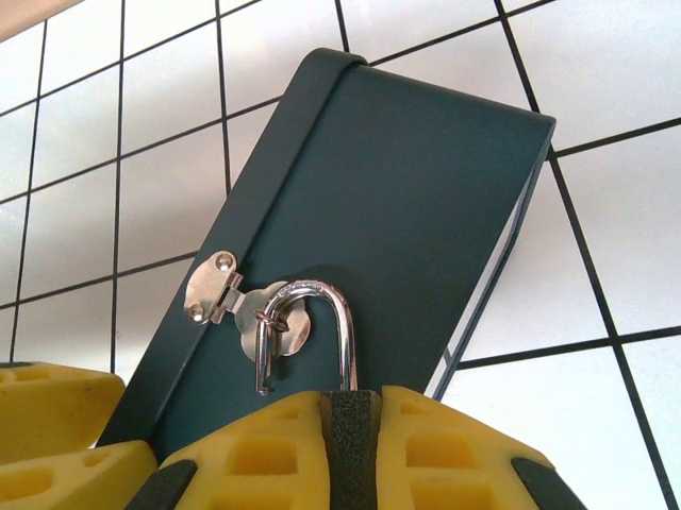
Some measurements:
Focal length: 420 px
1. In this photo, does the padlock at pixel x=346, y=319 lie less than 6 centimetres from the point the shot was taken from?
No.
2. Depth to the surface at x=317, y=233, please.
About 11.7 centimetres.
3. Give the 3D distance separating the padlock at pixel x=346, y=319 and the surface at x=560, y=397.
About 14.8 centimetres.
